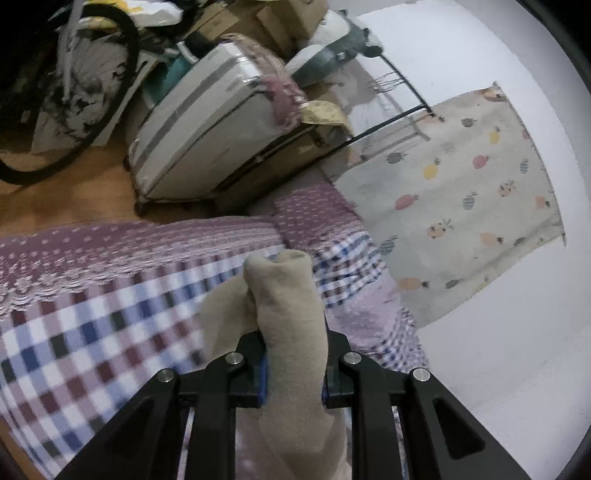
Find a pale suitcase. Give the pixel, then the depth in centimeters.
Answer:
(200, 129), 59.2 centimeters

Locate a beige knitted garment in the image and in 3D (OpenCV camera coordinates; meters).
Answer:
(292, 303), at (0.001, 0.018, 0.087)

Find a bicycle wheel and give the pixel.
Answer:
(74, 92)

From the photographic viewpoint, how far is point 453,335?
1133 millimetres

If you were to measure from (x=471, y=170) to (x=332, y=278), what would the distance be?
1068 mm

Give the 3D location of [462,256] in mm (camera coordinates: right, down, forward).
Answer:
(994, -2, 1041)

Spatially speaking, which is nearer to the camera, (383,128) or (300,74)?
(300,74)

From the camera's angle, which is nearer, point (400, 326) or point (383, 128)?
point (400, 326)

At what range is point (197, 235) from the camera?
425mm

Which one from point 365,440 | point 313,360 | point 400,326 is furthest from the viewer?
point 400,326

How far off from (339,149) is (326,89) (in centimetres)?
33.3

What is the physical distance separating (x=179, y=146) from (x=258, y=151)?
1.261 feet

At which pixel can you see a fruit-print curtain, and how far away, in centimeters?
(462, 192), 97.4 centimeters

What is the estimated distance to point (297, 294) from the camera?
8.9 centimetres

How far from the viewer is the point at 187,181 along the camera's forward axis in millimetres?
847

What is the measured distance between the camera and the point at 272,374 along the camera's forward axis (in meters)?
0.076

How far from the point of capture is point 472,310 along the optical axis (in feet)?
3.502

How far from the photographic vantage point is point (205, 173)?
86.1cm

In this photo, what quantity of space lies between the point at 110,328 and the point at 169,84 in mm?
888

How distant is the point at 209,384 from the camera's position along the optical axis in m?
0.061

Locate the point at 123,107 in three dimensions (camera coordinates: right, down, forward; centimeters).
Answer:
(-71.7, -63.8, 60.9)
